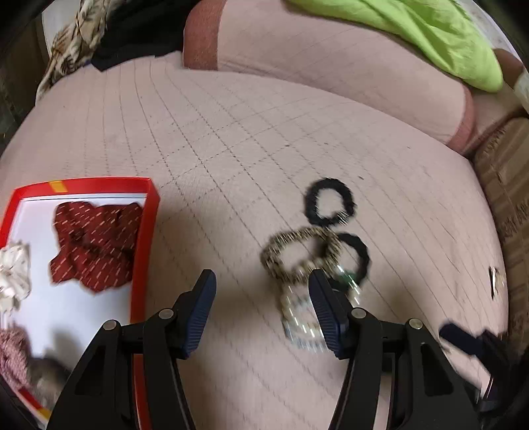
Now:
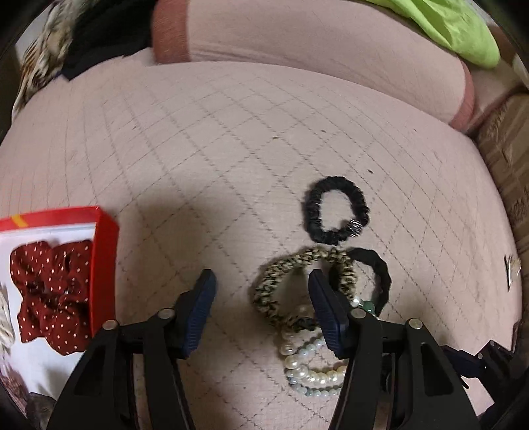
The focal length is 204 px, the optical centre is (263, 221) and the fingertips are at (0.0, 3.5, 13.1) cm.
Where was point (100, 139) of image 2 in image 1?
[140, 129]
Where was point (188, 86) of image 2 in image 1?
[217, 94]
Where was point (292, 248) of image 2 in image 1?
[294, 226]
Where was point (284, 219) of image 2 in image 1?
[289, 205]
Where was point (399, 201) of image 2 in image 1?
[384, 204]
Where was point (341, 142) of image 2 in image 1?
[339, 153]
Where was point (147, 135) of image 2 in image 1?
[184, 131]
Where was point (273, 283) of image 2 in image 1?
[278, 248]
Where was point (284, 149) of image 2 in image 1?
[293, 155]
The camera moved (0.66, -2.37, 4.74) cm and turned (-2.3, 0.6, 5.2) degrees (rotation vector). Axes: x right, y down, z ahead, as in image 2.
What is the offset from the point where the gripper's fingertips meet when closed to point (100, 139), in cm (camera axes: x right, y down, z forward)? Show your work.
Match in image 1: (140, 129)
Lens distortion: too large to triangulate
Depth ≈ 16.1 cm
Right of the camera ≈ -18.4 cm
Down from the camera ≈ -9.3 cm
Offset = (right, down, depth) − fingertips = (-18.4, -9.3, 16.1) − (0.0, 3.5, 13.1) = (-18.4, -12.8, 3.0) cm
Between the fingers? no
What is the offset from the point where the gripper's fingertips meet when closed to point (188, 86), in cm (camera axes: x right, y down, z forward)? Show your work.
Match in image 1: (217, 94)
Lens distortion: too large to triangulate
Depth ≈ 21.0 cm
Right of the camera ≈ -9.8 cm
Down from the camera ≈ -17.7 cm
Offset = (right, down, depth) − fingertips = (-9.8, -17.7, 21.0) − (0.0, 3.5, 13.1) = (-9.8, -21.2, 7.9) cm
Between the fingers? no
